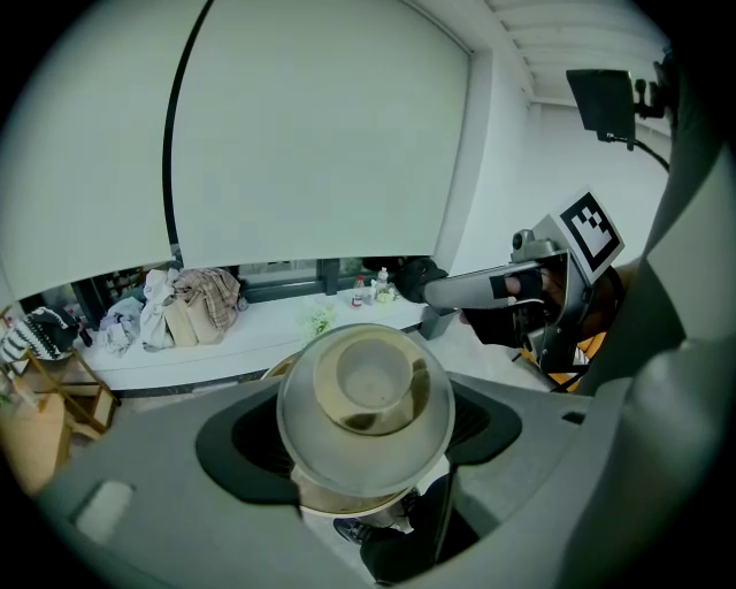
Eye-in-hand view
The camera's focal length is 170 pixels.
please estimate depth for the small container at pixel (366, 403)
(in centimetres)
Around 7.5 cm
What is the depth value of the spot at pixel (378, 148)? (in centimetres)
Around 82.4 cm
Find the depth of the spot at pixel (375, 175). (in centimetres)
Around 89.8 cm
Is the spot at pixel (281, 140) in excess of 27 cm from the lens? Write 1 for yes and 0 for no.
1
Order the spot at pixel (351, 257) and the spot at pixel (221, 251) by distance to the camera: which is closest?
The spot at pixel (221, 251)
